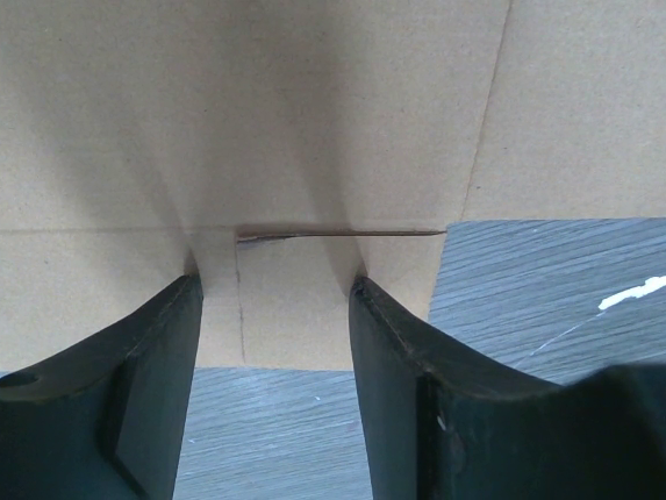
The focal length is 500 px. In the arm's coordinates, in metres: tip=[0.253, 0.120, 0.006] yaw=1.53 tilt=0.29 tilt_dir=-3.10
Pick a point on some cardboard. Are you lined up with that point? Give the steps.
Cardboard: at (100, 107)
Going straight down, the gripper lands at: (270, 287)
Offset right in the image: about -0.038 m
Offset up in the image: about 0.056 m
Image right, in the arm's axes = (cos(yaw), sin(yaw)) = (cos(1.53), sin(1.53)) = (0.041, 0.999)
Image up, in the arm's axes = (-sin(yaw), cos(yaw)) = (-0.999, 0.041)
Move = offset right * image right + offset up * image up = -0.038 * (0.041, 0.999) + 0.056 * (-0.999, 0.041) = (-0.058, -0.036) m
Goal = tip + move = (0.253, 0.120) + (-0.058, -0.036) = (0.195, 0.084) m
Distance to move = sqrt((-0.058)^2 + (-0.036)^2) = 0.068 m
Lined up (within 0.02 m)? 0.068 >= 0.02, so no
